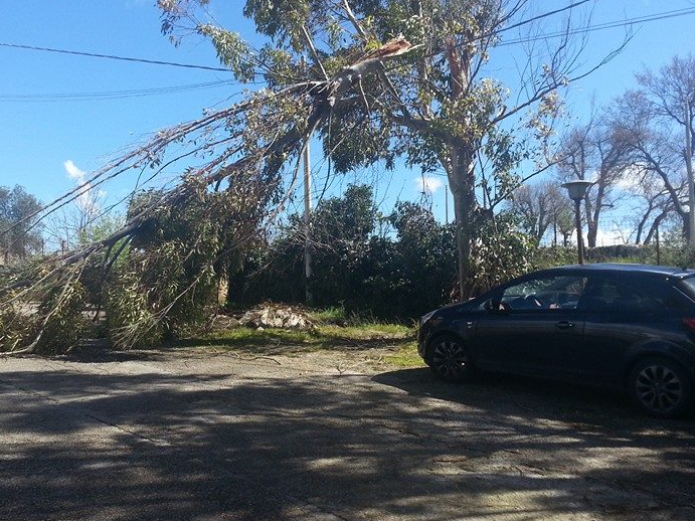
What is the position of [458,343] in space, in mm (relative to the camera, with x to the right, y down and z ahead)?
(1365, 1027, 9406)

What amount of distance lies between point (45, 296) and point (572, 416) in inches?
310

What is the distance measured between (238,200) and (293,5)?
13.1ft

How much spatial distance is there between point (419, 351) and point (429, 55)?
20.9 ft

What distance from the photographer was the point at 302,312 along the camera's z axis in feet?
57.1

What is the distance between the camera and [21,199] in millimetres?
66176

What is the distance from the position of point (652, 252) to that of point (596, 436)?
14.2m

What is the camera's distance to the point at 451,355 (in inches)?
373

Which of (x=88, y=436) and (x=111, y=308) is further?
(x=111, y=308)

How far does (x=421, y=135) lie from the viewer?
14.3m

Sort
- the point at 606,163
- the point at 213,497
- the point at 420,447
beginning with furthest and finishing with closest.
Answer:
the point at 606,163 → the point at 420,447 → the point at 213,497

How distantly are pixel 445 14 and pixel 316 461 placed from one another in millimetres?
10308

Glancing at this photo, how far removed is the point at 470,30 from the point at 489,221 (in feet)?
11.7

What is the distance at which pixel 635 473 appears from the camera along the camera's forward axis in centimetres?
598

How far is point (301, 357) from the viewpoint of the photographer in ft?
39.1

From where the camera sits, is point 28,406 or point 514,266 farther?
point 514,266

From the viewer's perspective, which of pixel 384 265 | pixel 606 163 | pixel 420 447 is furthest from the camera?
pixel 606 163

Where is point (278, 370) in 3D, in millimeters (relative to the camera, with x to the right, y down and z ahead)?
(-967, 1530, 10407)

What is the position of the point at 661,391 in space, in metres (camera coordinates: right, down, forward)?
(3.11, 1.30, 7.67)

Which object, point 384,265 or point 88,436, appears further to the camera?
point 384,265

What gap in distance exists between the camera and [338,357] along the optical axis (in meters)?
12.0

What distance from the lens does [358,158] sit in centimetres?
1504

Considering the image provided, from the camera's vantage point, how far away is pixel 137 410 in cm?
759
